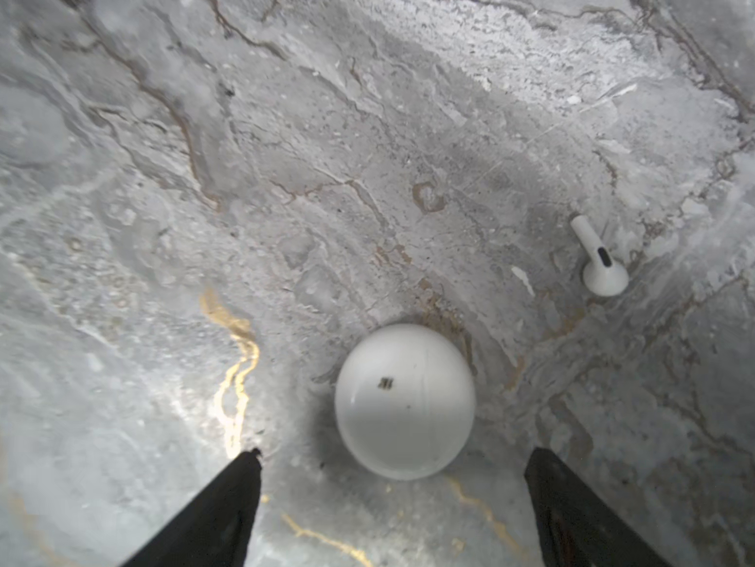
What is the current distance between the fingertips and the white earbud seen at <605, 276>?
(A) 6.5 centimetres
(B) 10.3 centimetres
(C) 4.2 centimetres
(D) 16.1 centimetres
B
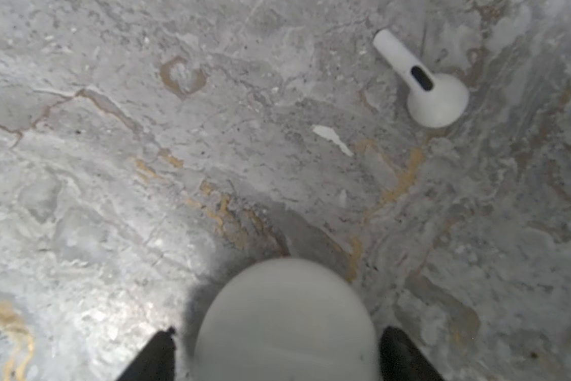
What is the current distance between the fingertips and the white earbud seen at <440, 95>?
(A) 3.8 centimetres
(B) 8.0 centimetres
B
